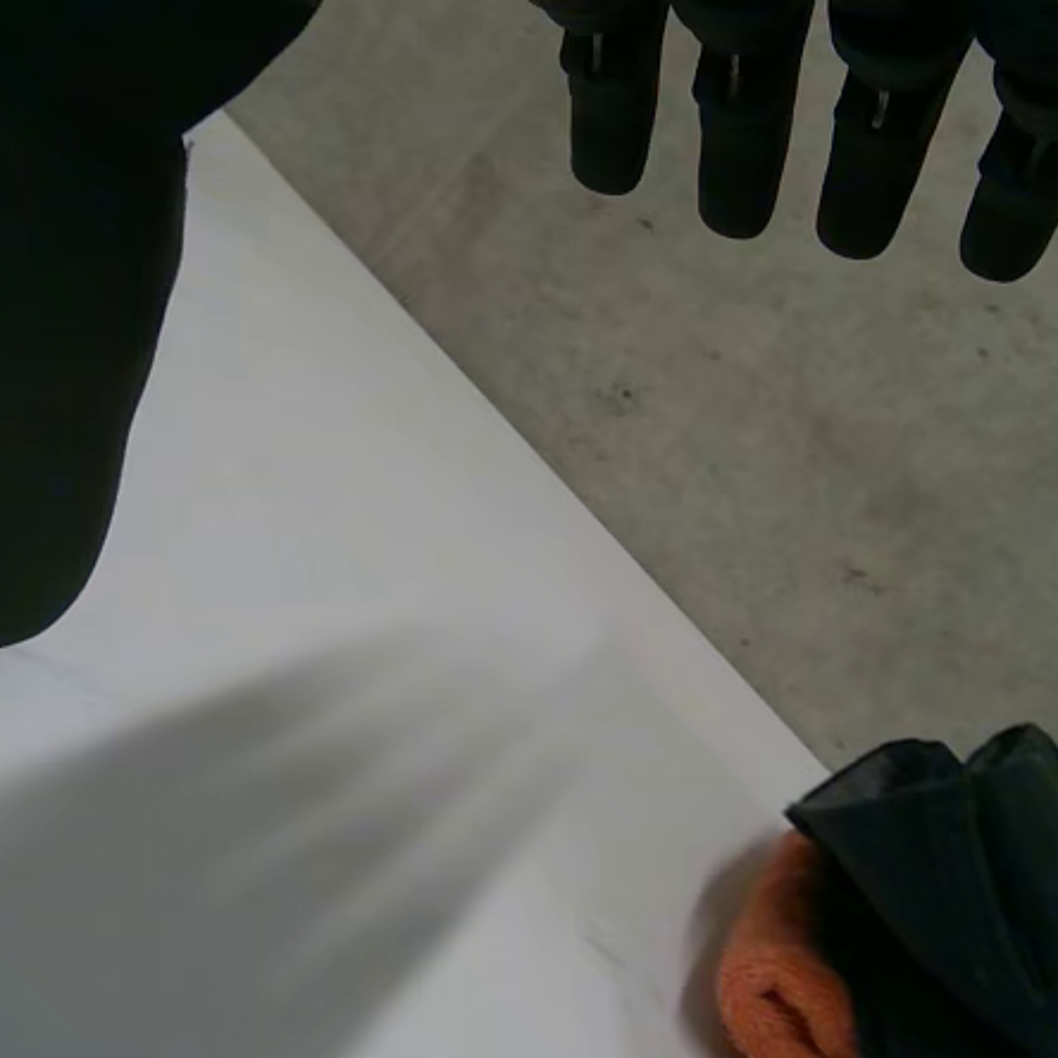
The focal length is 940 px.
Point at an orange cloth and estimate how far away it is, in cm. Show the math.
Position in the image: (789, 1013)
Opposite edges: (718, 1005), (845, 985)
Size in pixels = sqrt((845 - 718)^2 + (1005 - 985)^2) = 129 px
Actual size: about 3.9 cm
Depth = focal length * actual size / size in pixels = 940 * 3.9 / 129 = 28.4 cm
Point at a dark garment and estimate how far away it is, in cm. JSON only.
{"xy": [1028, 956], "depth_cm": 23.3}
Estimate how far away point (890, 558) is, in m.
0.633
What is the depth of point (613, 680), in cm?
47.6
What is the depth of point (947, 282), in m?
0.599
